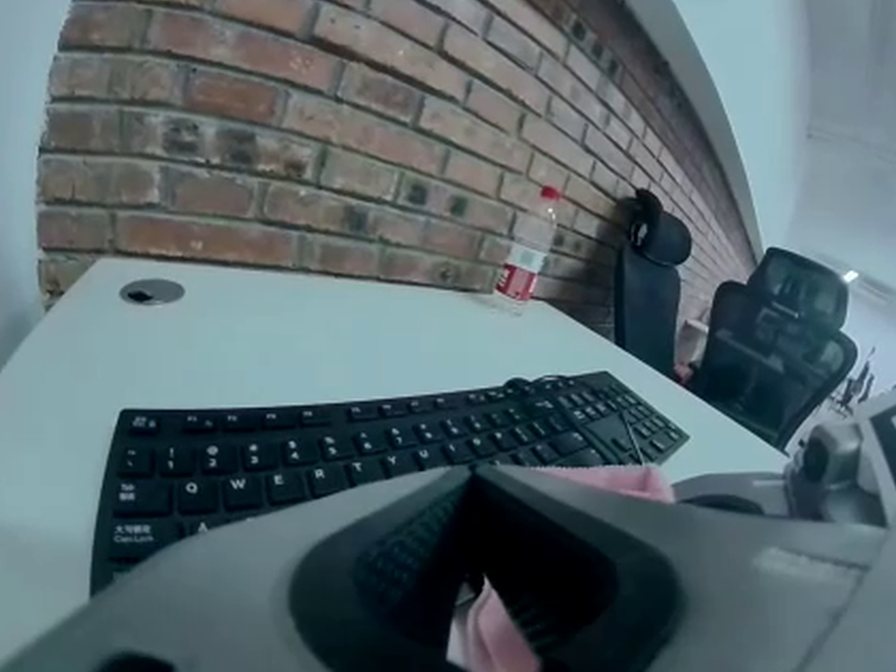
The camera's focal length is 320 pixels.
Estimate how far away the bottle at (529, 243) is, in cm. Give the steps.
Actual span: about 21.5 cm
Opposite edges: (507, 309), (549, 186)
Span in pixels = sqrt((549 - 507)^2 + (309 - 186)^2) = 130 px
Distance = focal length * actual span / span in pixels = 320 * 21.5 / 130 = 52.9 cm
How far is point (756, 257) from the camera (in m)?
2.165
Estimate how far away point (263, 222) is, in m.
0.371
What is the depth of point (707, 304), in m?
1.798
